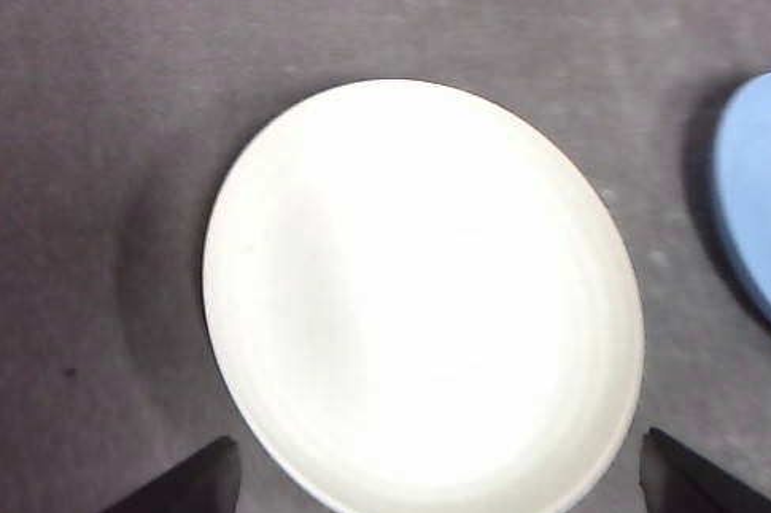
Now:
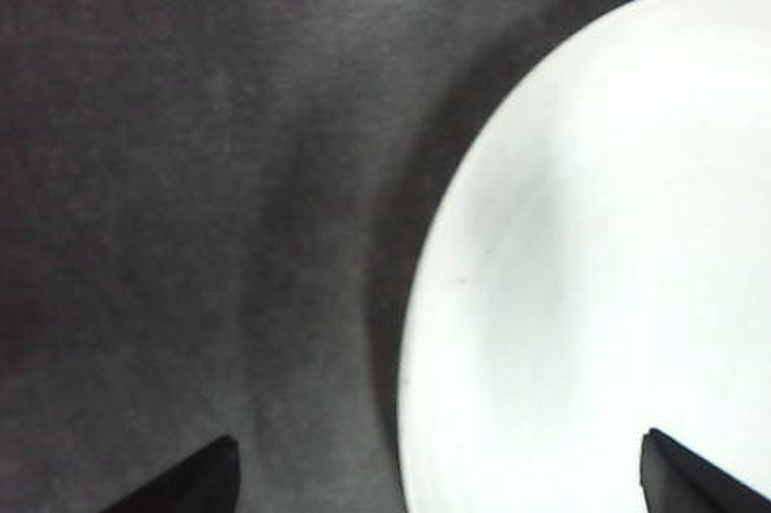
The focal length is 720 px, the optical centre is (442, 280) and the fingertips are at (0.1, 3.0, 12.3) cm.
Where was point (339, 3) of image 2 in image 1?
[165, 109]
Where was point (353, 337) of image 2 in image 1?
[185, 284]
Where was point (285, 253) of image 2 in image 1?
[139, 237]
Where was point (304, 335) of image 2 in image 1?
[154, 282]
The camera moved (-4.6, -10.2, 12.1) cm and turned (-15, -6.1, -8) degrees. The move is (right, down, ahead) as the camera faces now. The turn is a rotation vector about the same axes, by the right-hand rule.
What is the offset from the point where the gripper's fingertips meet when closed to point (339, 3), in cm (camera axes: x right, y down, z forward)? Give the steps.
In image 1: (165, 109)
Lens distortion: small
With the camera's turn undone = (165, 109) rotated by (15, 6.1, 8) degrees = (267, -134)
Parallax in y = -134 − 3 = -137 px
Pixels from centre = -134 − 280 = -414 px
Depth = (focal length × move down − pixels from centre × move ahead) ÷ parallax = (720 × (-10.2) − (-414) × 12.1) ÷ (-137) = (-7344 − (-5009.4)) ÷ (-137) = -2334.6 ÷ (-137) = 17.0 cm
Right of the camera = (x − centre x) × depth ÷ focal length = (339 − 442) × 17.0 ÷ 720 = -2.4 cm
Down from the camera = (y − centre y) × depth ÷ focal length = (3 − 280) × 17.0 ÷ 720 = -6.5 cm
From the fingertips = (right, down, depth) − fingertips = (-2.4, -6.5, 17.0) − (0.1, 3.0, 12.3) = (-2.5, -9.5, 4.7) cm
Between the fingers? no
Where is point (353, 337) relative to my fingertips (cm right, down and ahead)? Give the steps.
In image 1: (185, 284)
Lens distortion: small
With the camera's turn undone = (185, 284) rotated by (15, 6.1, 8) degrees = (276, 63)
Parallax in y = 63 − 337 = -274 px
Pixels from centre = 63 − 280 = -217 px
Depth = (focal length × move down − pixels from centre × move ahead) ÷ parallax = (720 × (-10.2) − (-217) × 12.1) ÷ (-274) = (-7344 − (-2625.7)) ÷ (-274) = -4718.3 ÷ (-274) = 17.2 cm
Right of the camera = (x − centre x) × depth ÷ focal length = (353 − 442) × 17.2 ÷ 720 = -2.1 cm
Down from the camera = (y − centre y) × depth ÷ focal length = (337 − 280) × 17.2 ÷ 720 = 1.4 cm
From the fingertips = (right, down, depth) − fingertips = (-2.1, 1.4, 17.2) − (0.1, 3.0, 12.3) = (-2.2, -1.6, 4.9) cm
Between the fingers? no
